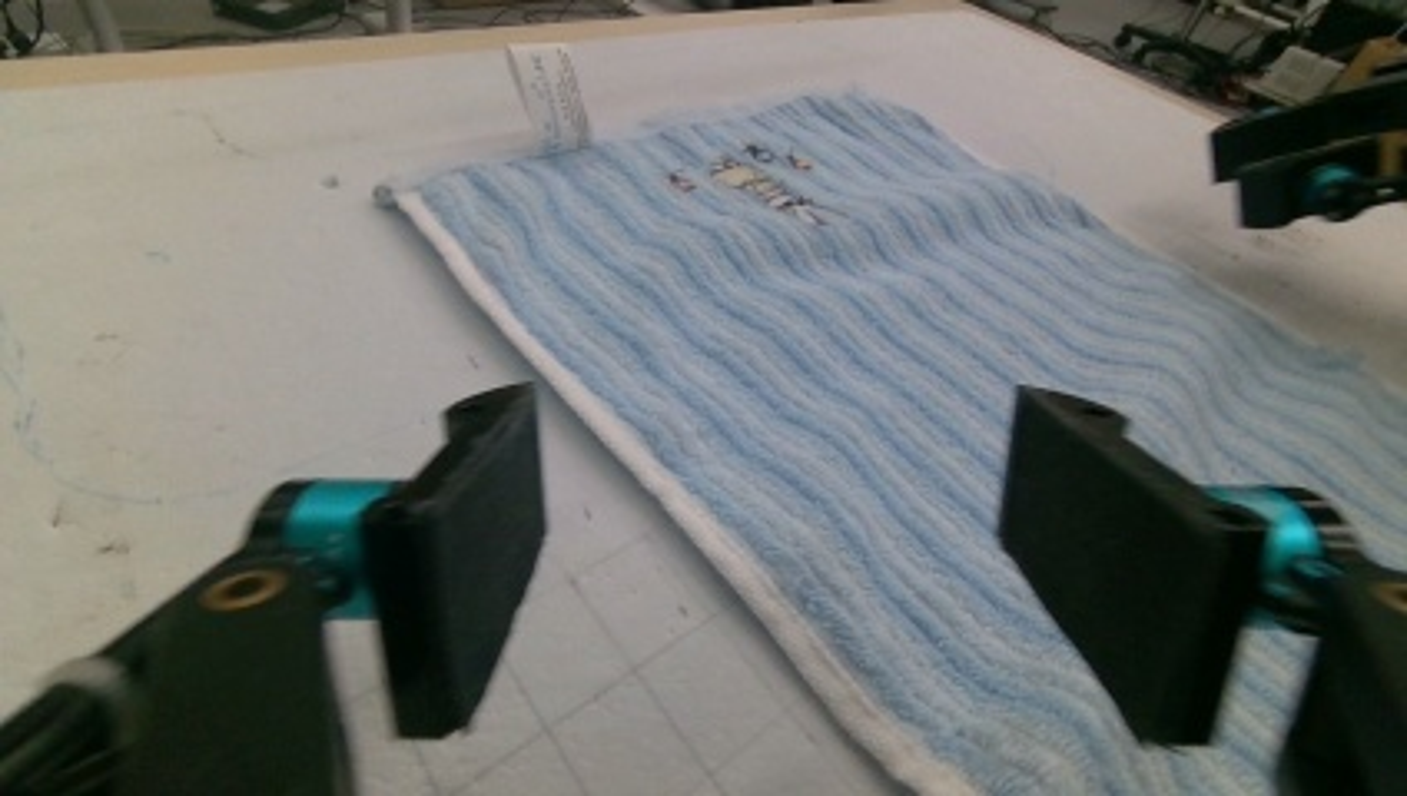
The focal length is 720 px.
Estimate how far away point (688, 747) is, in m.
0.133
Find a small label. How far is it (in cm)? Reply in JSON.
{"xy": [552, 87], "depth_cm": 26.8}
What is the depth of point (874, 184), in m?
0.316
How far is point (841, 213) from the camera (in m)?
0.287
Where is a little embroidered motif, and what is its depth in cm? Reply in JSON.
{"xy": [754, 174], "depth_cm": 30.2}
